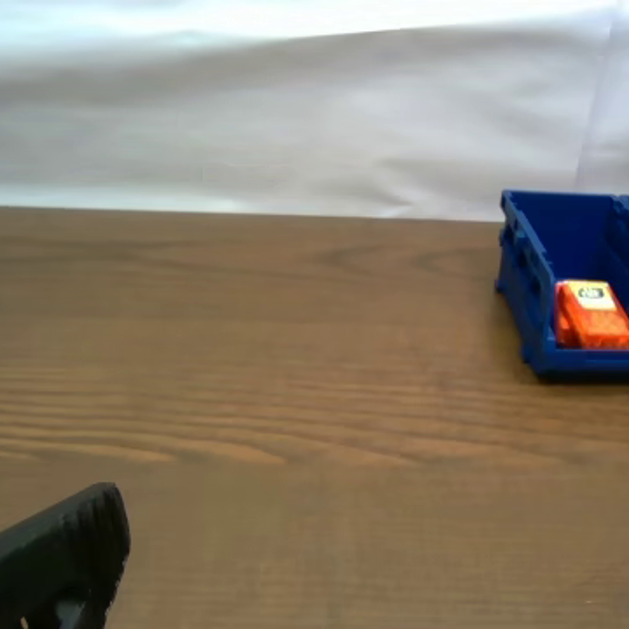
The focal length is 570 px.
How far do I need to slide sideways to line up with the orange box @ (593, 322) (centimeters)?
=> Right 11.8 centimeters.
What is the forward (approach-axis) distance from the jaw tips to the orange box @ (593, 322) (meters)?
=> 0.270 meters.
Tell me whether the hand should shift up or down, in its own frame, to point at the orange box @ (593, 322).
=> Down.
